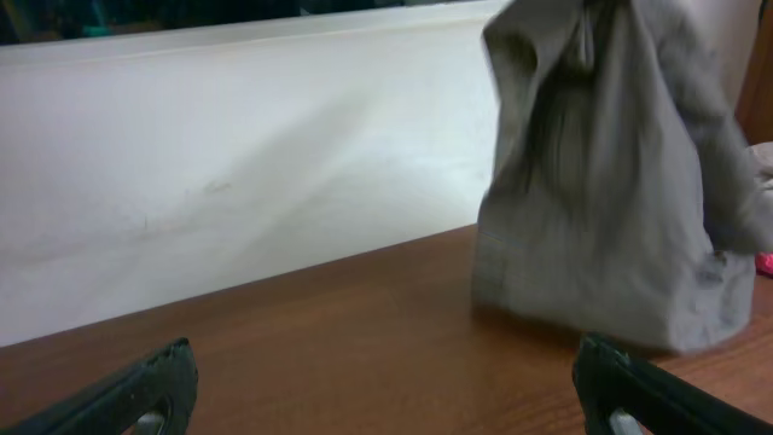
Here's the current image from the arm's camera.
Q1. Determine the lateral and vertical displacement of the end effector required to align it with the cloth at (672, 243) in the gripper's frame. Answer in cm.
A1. 27.2 centimetres to the right, 11.3 centimetres down

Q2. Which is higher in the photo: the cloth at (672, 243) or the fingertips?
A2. the cloth at (672, 243)

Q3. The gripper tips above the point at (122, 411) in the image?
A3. yes

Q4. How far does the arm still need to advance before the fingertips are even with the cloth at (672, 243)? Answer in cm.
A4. 25.3 centimetres

